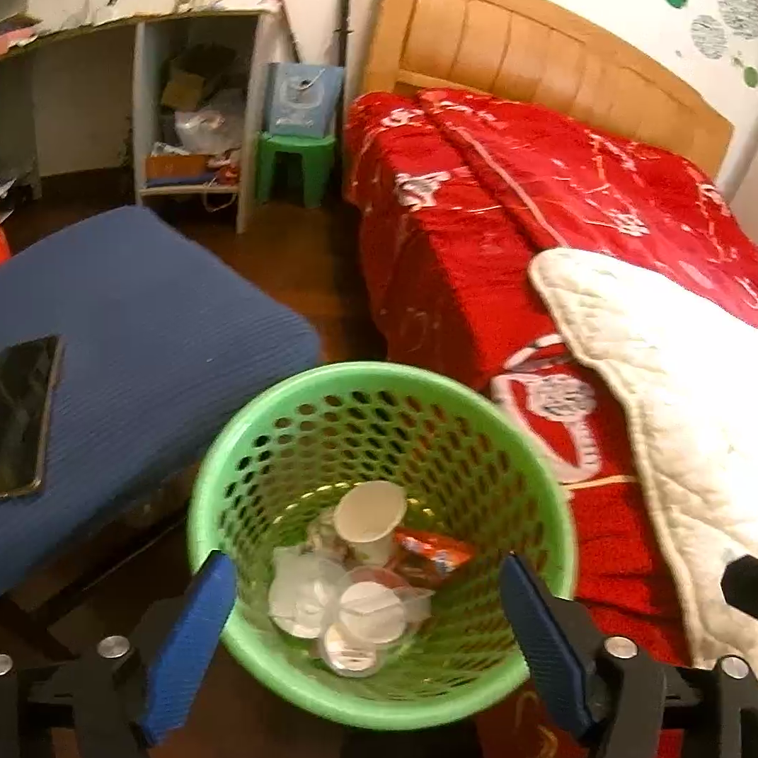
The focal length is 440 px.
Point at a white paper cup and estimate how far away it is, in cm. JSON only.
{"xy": [366, 516], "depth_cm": 42.7}
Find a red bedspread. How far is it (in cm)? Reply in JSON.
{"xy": [461, 183], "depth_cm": 68.1}
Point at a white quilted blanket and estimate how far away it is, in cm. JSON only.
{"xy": [737, 436], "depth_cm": 27.6}
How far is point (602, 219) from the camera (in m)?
0.583
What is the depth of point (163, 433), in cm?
30.1
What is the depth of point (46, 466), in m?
0.255
